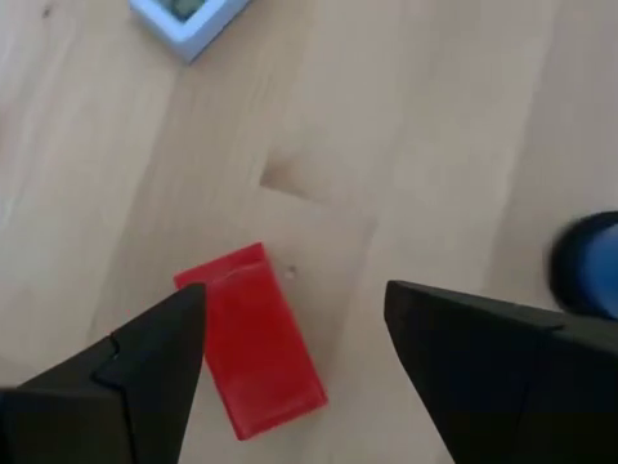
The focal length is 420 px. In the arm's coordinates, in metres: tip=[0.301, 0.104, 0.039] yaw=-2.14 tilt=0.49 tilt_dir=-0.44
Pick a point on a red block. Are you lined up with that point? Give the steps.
Red block: pixel (254, 338)
Going straight down, the gripper lands at: (299, 295)
Offset right in the picture ≈ -0.016 m
Offset up in the picture ≈ -0.015 m
Picture right, in the arm's axes = (cos(yaw), sin(yaw)) = (cos(-2.14), sin(-2.14)) = (-0.539, -0.842)
Picture up, in the arm's axes = (-sin(yaw), cos(yaw)) = (0.842, -0.539)
Move = offset right · picture right + offset up · picture up = -0.016 · (-0.539, -0.842) + (-0.015) · (0.842, -0.539) = (-0.004, 0.022) m
New position = tip + move = (0.301, 0.104) + (-0.004, 0.022) = (0.297, 0.126) m
Length of the move = √((-0.004)² + 0.022²) = 0.022 m
Lined up (within 0.02 m)? 0.022 ≥ 0.02, so no
